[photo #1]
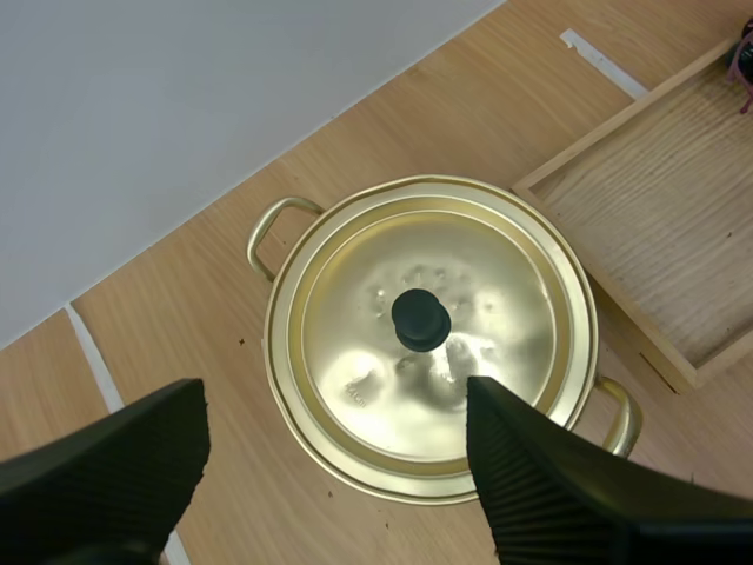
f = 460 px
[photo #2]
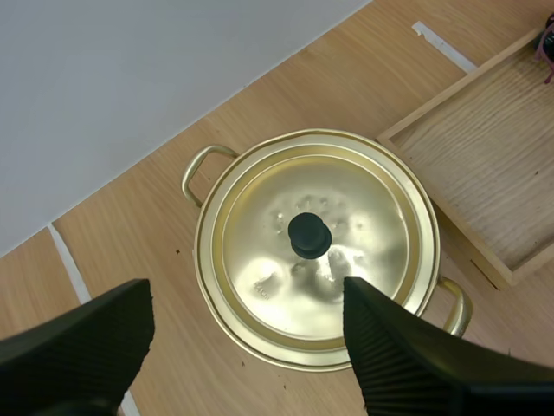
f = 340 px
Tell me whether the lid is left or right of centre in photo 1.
right
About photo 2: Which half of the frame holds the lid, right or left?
right
